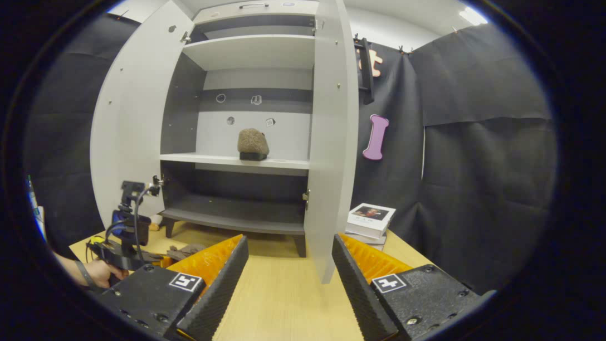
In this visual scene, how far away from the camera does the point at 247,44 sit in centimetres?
43.7

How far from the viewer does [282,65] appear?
0.62 meters

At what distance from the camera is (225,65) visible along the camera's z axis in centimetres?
59.1

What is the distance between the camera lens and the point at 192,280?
2.46 inches

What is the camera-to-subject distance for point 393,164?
97.4 cm

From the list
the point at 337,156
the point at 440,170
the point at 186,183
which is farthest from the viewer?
the point at 440,170

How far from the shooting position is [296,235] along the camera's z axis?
1.513ft

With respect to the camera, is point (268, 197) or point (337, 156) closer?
point (337, 156)

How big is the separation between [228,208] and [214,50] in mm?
654

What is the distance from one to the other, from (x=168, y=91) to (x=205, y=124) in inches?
11.26

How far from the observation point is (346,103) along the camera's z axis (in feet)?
0.65

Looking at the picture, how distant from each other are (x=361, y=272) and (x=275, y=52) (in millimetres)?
715

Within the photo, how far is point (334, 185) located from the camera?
0.24 metres

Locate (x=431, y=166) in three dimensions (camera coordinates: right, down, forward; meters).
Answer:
(0.797, -0.021, 0.885)

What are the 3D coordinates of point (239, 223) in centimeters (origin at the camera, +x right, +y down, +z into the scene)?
(-16.8, 16.2, 43.9)

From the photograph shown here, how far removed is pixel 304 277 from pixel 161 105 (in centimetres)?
69.4

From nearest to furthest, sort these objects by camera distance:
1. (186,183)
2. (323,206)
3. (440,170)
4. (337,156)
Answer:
(337,156)
(323,206)
(186,183)
(440,170)

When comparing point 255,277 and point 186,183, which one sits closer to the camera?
point 255,277

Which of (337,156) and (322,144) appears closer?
(337,156)

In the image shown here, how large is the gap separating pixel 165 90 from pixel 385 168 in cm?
113.0

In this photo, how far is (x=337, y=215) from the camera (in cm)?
21.4

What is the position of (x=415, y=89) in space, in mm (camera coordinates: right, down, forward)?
(770, -599, 897)

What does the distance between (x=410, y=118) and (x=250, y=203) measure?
1.05 meters
